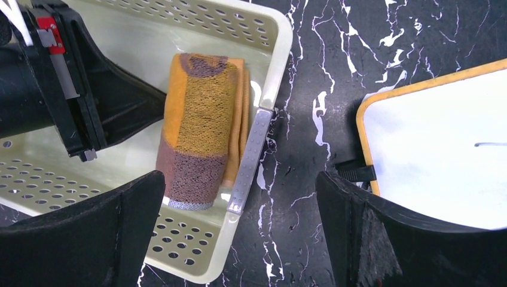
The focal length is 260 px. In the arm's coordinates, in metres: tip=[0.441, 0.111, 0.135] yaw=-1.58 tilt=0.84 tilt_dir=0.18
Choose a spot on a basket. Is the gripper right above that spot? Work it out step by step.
Basket: at (143, 30)
Where the gripper would land: (252, 167)
Offset right in the image ~ -0.130 m
Offset up in the image ~ 0.134 m
Image right, in the arm's axes = (cos(yaw), sin(yaw)) = (cos(-1.58), sin(-1.58)) = (-0.009, -1.000)
Image up, in the arm's axes = (-sin(yaw), cos(yaw)) = (1.000, -0.009)
Move = offset right * image right + offset up * image up = -0.130 * (-0.009, -1.000) + 0.134 * (1.000, -0.009) = (0.135, 0.129) m
Target = tip + move = (0.441, 0.111) + (0.135, 0.129) = (0.576, 0.240) m
Distance to move = sqrt(0.135**2 + 0.129**2) = 0.187 m
Lined up (within 0.02 m)? 0.187 >= 0.02, so no
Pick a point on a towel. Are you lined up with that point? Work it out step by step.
Towel: at (203, 118)
Where the gripper would land: (252, 167)
Offset right in the image ~ -0.044 m
Offset up in the image ~ 0.037 m
Image right, in the arm's axes = (cos(yaw), sin(yaw)) = (cos(-1.58), sin(-1.58)) = (-0.009, -1.000)
Image up, in the arm's axes = (-sin(yaw), cos(yaw)) = (1.000, -0.009)
Move = offset right * image right + offset up * image up = -0.044 * (-0.009, -1.000) + 0.037 * (1.000, -0.009) = (0.037, 0.044) m
Target = tip + move = (0.441, 0.111) + (0.037, 0.044) = (0.478, 0.155) m
Distance to move = sqrt(0.037**2 + 0.044**2) = 0.057 m
Lined up (within 0.02 m)? 0.057 >= 0.02, so no
